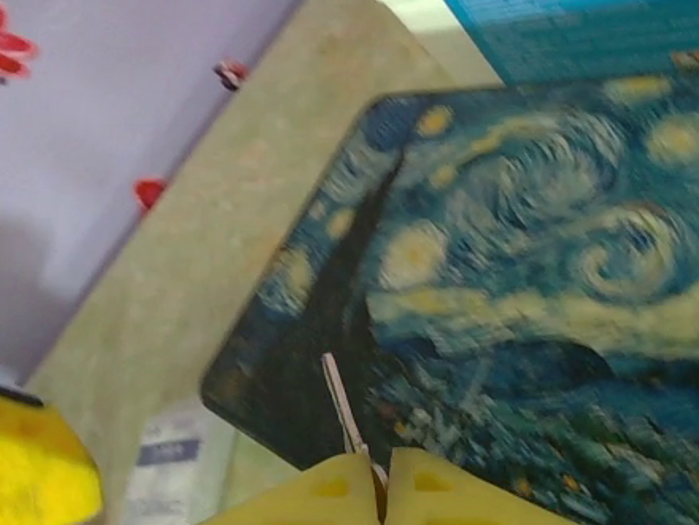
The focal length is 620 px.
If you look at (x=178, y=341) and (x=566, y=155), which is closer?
(x=566, y=155)

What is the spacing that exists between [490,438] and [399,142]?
154 millimetres

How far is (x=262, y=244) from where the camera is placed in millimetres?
484

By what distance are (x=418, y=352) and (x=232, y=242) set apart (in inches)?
12.82

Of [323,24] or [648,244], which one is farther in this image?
[323,24]

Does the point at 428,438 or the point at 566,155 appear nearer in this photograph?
the point at 428,438

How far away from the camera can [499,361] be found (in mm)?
194

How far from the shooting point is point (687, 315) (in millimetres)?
164

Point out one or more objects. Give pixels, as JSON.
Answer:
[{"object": "key", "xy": [340, 409]}]

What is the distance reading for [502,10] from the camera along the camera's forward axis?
0.298 m

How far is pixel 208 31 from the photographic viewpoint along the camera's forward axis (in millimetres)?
732

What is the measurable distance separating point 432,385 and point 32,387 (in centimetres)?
53.0

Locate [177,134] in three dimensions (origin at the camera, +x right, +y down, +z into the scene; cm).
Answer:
(-20.5, -15.2, 73.6)

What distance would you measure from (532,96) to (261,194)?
1.035ft

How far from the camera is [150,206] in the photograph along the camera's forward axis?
0.734 metres

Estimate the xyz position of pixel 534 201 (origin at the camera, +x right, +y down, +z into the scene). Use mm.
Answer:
(66, -22, 219)

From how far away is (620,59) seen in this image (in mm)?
288

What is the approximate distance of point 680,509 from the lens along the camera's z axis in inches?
5.59
